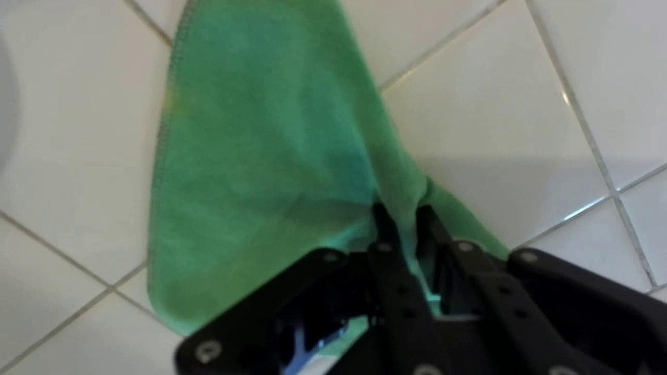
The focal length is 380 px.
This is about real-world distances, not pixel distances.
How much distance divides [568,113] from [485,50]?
48mm

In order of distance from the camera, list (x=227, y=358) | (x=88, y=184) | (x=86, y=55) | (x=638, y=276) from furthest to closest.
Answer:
1. (x=638, y=276)
2. (x=88, y=184)
3. (x=86, y=55)
4. (x=227, y=358)

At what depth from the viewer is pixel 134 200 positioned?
0.167 metres

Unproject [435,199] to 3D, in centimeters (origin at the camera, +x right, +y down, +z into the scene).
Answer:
(4.4, 0.5, 16.6)

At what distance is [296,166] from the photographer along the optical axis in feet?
0.522

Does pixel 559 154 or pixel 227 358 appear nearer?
pixel 227 358

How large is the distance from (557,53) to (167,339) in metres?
0.233

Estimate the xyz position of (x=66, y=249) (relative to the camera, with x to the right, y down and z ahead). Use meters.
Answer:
(-0.125, 0.029, 0.178)

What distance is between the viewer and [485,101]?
15.5cm

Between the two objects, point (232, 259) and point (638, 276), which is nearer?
point (232, 259)

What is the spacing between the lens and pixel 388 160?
0.501ft

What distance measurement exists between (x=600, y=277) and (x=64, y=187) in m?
0.200

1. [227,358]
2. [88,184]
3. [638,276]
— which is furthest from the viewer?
[638,276]

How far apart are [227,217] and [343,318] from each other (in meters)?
0.075

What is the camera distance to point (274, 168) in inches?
6.28

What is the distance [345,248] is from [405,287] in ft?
0.257

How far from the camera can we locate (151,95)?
14.6 centimetres

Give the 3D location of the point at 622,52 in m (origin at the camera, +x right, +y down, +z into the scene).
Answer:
(0.112, -0.053, 0.149)

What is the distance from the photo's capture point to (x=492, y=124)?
160mm

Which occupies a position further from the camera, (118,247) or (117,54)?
(118,247)

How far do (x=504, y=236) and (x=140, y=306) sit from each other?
188 mm

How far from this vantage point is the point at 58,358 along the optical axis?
0.700ft

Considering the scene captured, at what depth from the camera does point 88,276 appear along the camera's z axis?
18.6 centimetres
